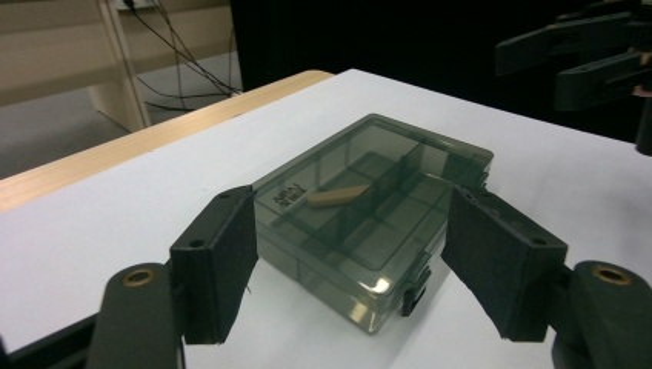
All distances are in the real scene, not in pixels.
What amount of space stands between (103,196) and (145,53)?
1.438 metres

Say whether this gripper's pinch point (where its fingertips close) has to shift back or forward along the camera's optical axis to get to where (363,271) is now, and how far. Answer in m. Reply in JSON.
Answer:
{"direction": "forward", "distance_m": 0.135}

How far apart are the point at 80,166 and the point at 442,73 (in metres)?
0.837

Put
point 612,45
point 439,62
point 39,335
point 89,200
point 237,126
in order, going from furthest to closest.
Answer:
point 439,62, point 237,126, point 89,200, point 612,45, point 39,335

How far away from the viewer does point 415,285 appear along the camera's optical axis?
0.206 metres

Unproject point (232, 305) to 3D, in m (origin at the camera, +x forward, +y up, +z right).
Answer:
(0.081, -0.029, -0.023)

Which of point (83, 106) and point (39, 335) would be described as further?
point (83, 106)

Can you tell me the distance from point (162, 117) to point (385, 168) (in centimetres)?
179.5

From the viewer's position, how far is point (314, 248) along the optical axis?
0.234m

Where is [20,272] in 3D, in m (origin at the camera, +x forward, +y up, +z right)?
(0.238, -0.063, -0.219)

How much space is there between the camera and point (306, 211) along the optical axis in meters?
0.302

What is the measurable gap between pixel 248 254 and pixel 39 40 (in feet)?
5.322

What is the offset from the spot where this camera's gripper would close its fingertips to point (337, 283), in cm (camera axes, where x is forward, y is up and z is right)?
(8.6, -5.2, -0.3)

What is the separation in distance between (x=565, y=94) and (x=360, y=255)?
0.170 metres

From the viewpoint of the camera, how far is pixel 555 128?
18.02 inches

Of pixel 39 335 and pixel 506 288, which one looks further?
pixel 39 335

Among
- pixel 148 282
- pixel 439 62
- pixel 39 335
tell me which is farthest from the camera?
pixel 439 62

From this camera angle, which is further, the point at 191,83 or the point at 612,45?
the point at 191,83

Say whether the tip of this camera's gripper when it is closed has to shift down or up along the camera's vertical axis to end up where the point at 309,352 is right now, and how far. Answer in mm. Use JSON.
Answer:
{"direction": "down", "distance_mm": 95}

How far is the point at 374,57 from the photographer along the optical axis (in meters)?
1.014

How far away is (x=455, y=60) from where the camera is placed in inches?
33.92

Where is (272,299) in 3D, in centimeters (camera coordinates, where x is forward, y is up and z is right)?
(23.0, -7.9, -3.7)

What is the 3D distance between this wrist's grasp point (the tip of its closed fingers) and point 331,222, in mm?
127

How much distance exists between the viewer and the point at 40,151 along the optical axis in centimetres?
155.8

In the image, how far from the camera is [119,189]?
318 mm

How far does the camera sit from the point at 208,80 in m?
2.152

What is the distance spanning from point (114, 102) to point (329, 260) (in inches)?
72.55
